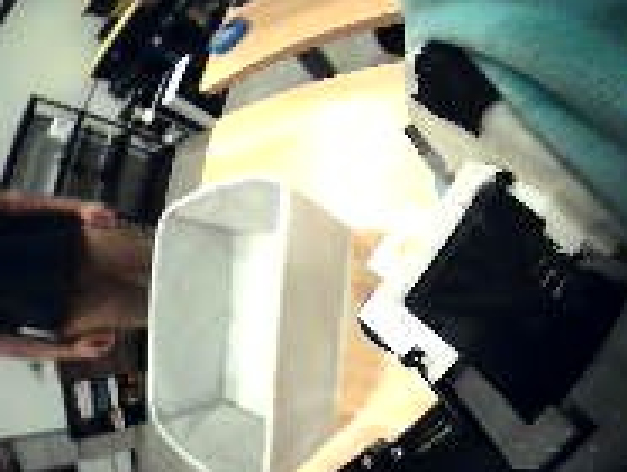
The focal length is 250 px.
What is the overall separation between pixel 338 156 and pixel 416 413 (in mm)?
385

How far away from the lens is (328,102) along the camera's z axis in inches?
17.32

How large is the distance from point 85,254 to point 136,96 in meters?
2.096

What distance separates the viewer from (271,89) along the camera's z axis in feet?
5.752

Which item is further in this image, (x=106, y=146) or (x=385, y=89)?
(x=106, y=146)

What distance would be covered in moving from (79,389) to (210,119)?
2461 mm

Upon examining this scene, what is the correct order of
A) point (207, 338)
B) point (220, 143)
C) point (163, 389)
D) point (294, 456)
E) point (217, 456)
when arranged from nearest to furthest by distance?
point (294, 456), point (217, 456), point (163, 389), point (207, 338), point (220, 143)

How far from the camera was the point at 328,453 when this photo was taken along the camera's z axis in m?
0.294

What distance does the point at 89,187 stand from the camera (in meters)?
1.804

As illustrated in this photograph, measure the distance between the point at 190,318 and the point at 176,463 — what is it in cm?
223.7

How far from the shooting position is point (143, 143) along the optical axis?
2.253 meters

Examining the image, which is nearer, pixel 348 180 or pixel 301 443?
pixel 301 443

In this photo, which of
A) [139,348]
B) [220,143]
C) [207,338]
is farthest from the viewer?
[139,348]

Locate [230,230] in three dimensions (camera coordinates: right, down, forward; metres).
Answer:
(-0.143, -0.012, 0.430)

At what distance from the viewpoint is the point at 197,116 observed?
188.3 cm

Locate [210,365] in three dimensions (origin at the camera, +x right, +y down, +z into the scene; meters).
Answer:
(-0.178, 0.220, 0.377)

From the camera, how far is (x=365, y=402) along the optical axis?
0.294 m

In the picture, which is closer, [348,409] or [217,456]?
[217,456]

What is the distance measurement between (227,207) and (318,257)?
14.6 centimetres

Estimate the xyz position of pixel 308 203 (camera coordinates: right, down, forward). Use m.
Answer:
(-0.005, -0.033, 0.264)

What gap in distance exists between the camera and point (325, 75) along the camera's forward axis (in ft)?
3.112

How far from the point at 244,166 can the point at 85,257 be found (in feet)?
1.874

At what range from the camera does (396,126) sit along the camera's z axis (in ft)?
1.208
